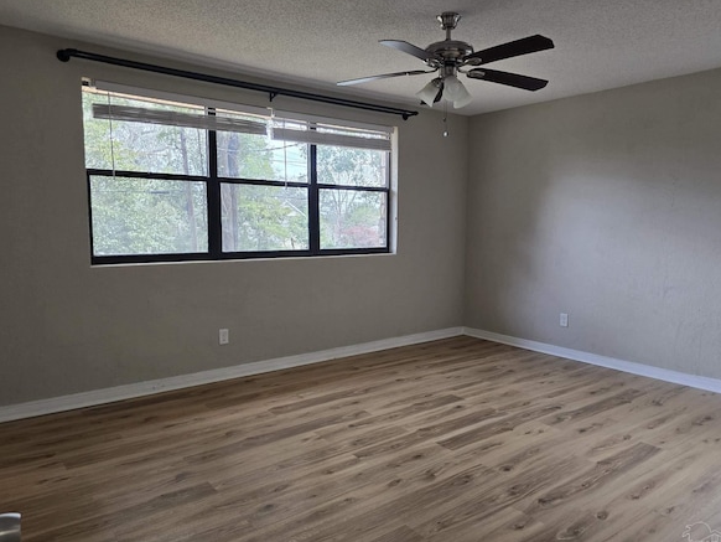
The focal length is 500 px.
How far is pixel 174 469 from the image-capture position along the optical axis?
8.57 ft

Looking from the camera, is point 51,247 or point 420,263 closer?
point 51,247

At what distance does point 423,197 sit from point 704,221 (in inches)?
96.7

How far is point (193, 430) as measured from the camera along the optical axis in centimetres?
307

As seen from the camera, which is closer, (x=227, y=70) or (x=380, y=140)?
(x=227, y=70)

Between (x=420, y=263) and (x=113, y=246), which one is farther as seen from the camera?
(x=420, y=263)

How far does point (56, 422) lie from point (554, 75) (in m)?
4.34

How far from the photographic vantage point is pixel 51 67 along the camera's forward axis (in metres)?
3.16

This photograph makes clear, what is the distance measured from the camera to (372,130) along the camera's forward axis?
476cm

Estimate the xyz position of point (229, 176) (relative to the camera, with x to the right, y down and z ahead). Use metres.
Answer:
(-1.05, -0.75, 3.98)

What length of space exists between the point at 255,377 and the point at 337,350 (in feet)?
2.93

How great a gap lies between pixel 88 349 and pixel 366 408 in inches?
76.7

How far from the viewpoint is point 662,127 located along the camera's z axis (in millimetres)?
4081

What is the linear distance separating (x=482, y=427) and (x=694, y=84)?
3.10 meters

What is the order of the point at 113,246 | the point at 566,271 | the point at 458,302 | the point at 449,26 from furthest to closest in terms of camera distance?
the point at 458,302
the point at 566,271
the point at 113,246
the point at 449,26

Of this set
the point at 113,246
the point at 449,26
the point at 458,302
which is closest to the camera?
the point at 449,26

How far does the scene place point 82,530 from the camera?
210cm

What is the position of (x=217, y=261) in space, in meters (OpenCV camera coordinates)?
(-1.14, -0.08, 3.95)

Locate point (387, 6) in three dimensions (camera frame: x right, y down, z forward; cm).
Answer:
(14, -142, 268)

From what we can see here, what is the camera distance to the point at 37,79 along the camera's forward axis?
10.2 ft

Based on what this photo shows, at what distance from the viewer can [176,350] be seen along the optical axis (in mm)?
3794

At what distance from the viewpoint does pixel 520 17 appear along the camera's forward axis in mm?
2811

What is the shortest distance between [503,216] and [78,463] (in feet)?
14.3
